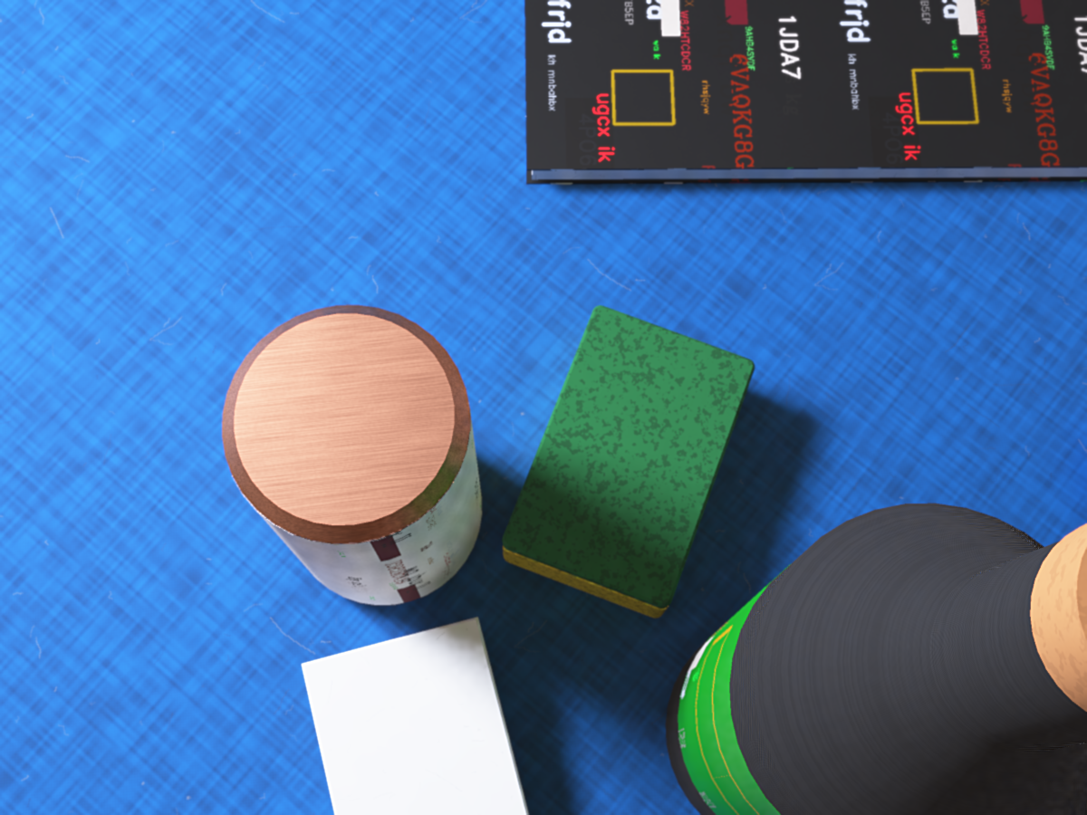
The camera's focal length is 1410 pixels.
Can you tell how far the sponge @ (628,461) is from the camera (metres)? Answer in a sentence.
The distance between the lens and the sponge @ (628,461) is 0.464 m.

i need the depth for point (1050,528)
Measure in metres. Answer in a sentence.
Point (1050,528) lies at roughly 0.490 m from the camera.

So how far is the sponge @ (628,461) from the can @ (358,451) (metres)? Answer in a sentence.
The real-world distance between the sponge @ (628,461) and the can @ (358,451) is approximately 0.122 m.

Work out how far point (421,471) is from point (661,118). Measure in metres. Answer in a sentence.
The vector from point (421,471) to point (661,118) has a length of 0.208 m.

